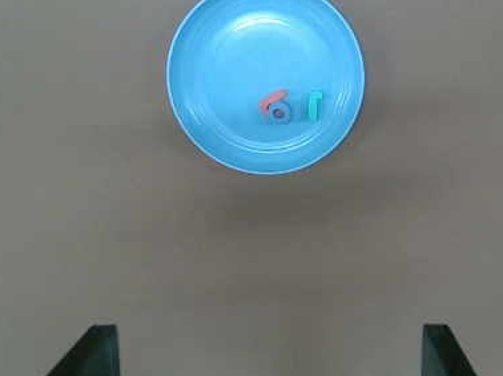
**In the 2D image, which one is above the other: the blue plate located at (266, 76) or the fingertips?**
The blue plate located at (266, 76) appears above the fingertips in the 2D image.

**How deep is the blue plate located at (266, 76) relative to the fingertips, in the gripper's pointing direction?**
Close to 37.6 cm.

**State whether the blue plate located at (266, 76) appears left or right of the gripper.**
Left for the blue plate located at (266, 76).

